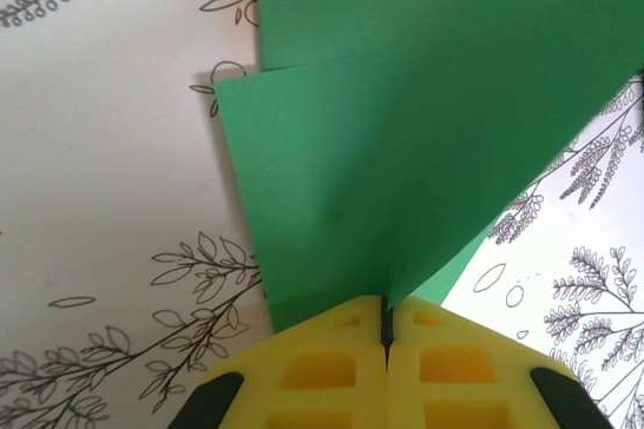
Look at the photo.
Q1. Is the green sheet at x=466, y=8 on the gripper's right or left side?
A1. Going by the photo, right.

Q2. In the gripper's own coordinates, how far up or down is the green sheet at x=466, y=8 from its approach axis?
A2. The gripper should go 5.6 cm up.

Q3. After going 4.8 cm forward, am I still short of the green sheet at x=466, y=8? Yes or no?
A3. no

